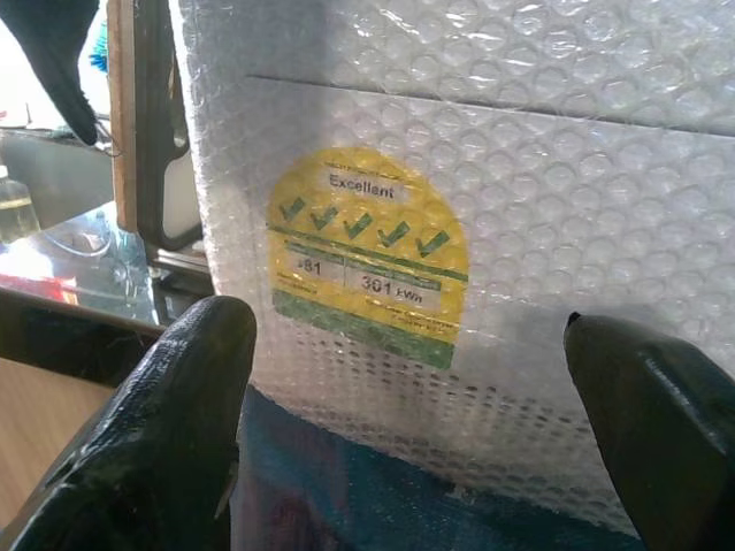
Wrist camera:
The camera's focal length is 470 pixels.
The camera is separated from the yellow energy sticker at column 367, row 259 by 7.0 inches.
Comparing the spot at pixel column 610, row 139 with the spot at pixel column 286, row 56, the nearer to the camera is the spot at pixel column 610, row 139.
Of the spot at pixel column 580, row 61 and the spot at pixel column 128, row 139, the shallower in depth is the spot at pixel column 580, row 61.
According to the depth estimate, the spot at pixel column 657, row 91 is 4.6 inches from the camera.
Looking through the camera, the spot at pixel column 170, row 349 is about 2.8 inches away.
